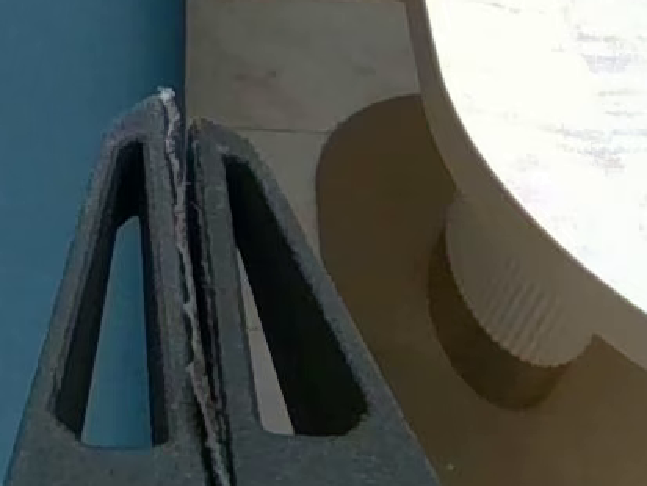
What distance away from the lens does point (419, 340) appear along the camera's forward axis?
1297mm

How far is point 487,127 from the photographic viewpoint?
378 millimetres

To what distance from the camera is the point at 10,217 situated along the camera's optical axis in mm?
706

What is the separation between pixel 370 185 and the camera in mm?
1444

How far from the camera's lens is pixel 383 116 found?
5.027ft

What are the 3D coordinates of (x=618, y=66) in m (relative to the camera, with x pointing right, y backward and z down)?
(0.106, -0.413, -0.067)

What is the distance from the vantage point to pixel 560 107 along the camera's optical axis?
39.2 cm

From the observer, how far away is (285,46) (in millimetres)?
1613

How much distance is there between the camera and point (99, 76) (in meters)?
0.816

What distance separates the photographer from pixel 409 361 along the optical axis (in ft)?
4.179

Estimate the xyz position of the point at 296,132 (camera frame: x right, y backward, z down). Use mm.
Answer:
(-45, -1504, -162)
